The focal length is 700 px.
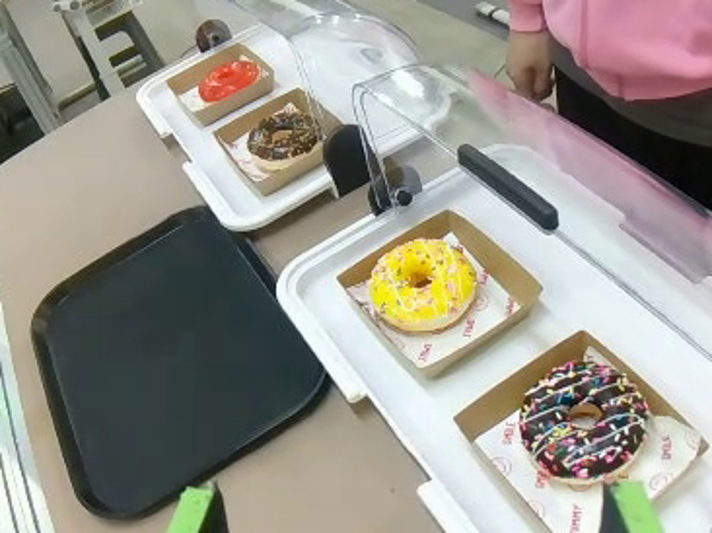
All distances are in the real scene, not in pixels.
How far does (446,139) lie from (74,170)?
659 mm

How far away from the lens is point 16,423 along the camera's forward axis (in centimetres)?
86.4

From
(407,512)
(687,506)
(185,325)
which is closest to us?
(687,506)

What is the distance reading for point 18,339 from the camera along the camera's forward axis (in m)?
0.758

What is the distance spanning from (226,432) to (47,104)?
1.864 m

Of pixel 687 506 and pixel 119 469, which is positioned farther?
pixel 119 469

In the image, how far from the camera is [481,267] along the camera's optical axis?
62.6 cm

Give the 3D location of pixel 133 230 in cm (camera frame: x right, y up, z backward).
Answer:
(-27.4, 4.5, -83.3)

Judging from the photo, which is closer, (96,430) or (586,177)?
(586,177)

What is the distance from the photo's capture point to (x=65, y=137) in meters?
1.065

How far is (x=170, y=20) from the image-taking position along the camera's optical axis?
321.7 centimetres

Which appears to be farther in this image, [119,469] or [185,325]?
[185,325]

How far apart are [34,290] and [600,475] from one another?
0.683 m

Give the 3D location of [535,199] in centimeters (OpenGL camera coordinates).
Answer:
(10.4, 3.9, -39.7)

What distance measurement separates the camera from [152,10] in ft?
11.163

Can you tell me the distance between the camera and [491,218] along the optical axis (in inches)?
26.54

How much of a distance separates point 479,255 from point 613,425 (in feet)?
0.725

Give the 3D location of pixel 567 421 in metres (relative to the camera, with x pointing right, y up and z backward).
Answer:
(0.148, -0.109, -0.470)

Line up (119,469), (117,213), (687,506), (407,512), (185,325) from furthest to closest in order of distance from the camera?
(117,213), (185,325), (119,469), (407,512), (687,506)

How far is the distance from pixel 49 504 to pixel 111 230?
1.216 feet

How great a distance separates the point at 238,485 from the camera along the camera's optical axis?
55.5 cm

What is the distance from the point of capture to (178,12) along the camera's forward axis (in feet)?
10.702

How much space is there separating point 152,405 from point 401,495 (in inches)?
10.36
